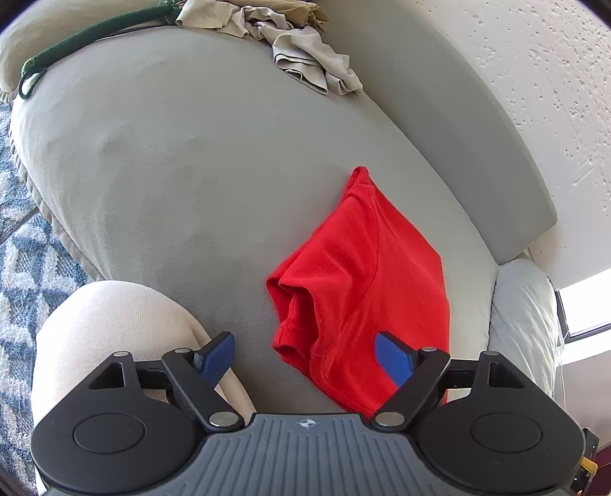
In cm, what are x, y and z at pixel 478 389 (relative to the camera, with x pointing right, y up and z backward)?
(4.9, -3.5, -6.5)

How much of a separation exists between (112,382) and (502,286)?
77.1 centimetres

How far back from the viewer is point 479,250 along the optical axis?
1.925ft

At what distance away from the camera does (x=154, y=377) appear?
0.266ft

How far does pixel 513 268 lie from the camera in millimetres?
638

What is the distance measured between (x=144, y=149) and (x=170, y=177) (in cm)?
3.4

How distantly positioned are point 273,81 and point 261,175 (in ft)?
0.68

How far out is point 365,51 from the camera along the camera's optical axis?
20.37 inches

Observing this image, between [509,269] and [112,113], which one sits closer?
[112,113]

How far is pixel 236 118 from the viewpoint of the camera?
0.26 meters

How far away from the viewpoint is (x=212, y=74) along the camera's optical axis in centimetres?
26.6

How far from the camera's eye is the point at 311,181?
0.29 metres

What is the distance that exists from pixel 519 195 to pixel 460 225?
0.778ft

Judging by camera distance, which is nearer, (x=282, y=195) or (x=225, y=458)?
(x=225, y=458)

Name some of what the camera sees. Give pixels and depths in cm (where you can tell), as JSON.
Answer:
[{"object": "folded red shirt", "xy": [363, 282], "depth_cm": 21.6}, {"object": "green strap", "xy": [88, 42]}, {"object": "patterned rug", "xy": [23, 237]}, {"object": "grey sofa seat", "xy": [183, 183], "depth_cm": 18.8}]

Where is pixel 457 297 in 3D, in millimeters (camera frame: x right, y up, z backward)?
(246, -49, -423)

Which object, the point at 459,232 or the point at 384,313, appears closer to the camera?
the point at 384,313

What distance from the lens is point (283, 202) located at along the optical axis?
0.822ft
